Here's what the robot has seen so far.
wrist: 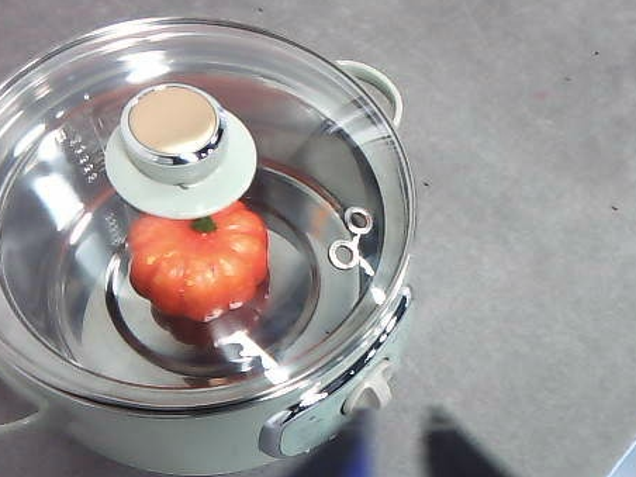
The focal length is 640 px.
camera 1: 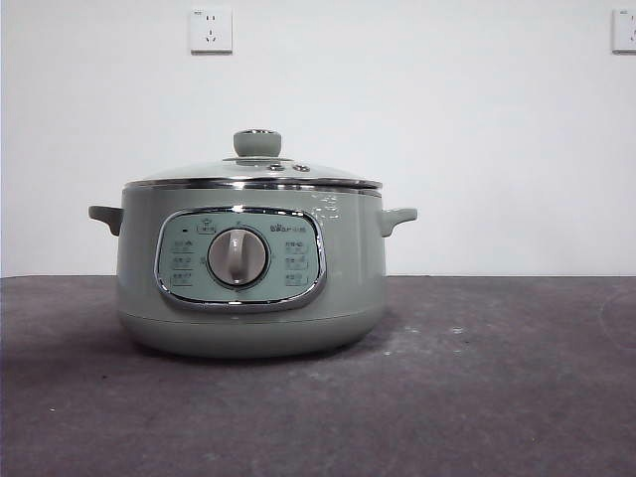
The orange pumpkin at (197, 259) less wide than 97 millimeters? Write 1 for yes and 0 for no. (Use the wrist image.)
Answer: 1
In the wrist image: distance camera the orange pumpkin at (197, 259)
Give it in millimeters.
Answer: 364 millimeters
